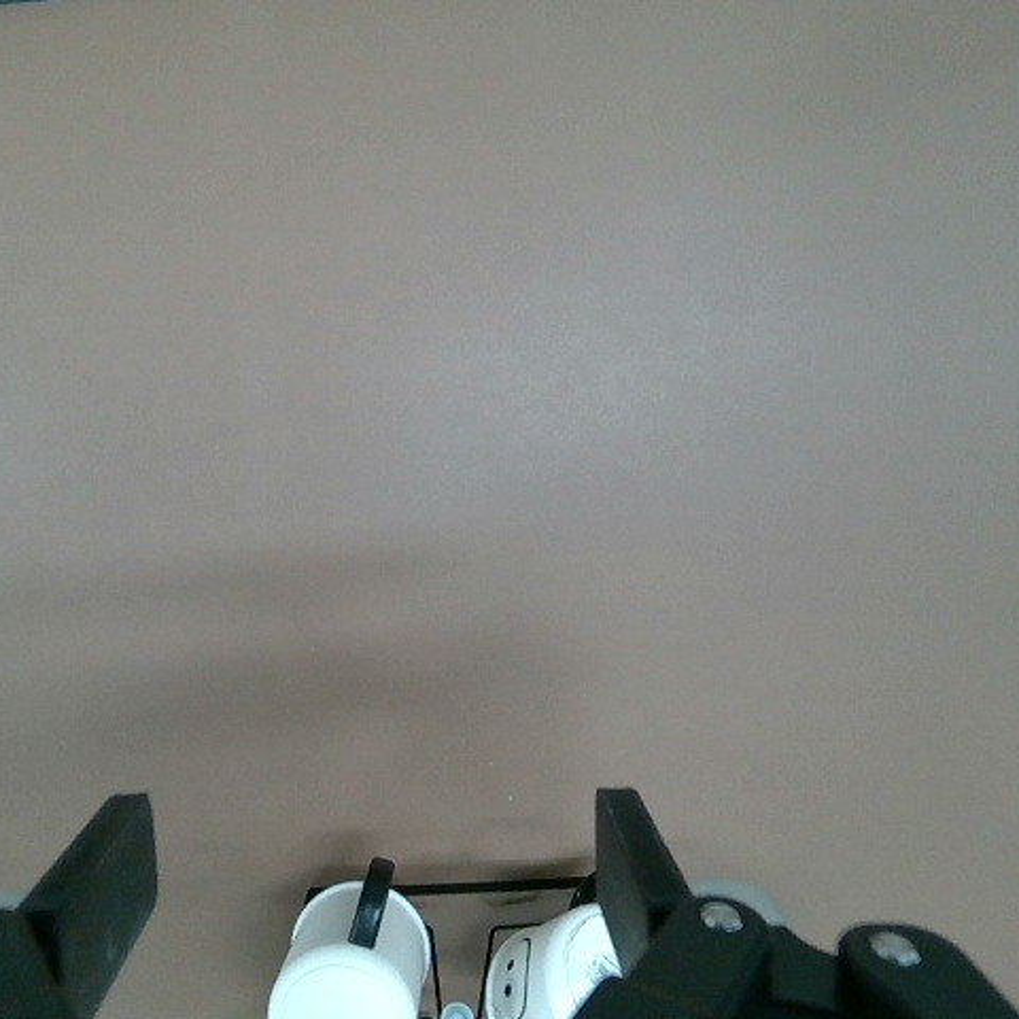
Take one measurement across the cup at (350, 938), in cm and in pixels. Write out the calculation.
Actual size ≈ 8.8 cm
Edge pixels: (291, 938), (427, 938)
Apparent size = 427 - 291 = 136 px
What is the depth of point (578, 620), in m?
0.596
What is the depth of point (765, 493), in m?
0.583
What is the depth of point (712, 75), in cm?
55.7
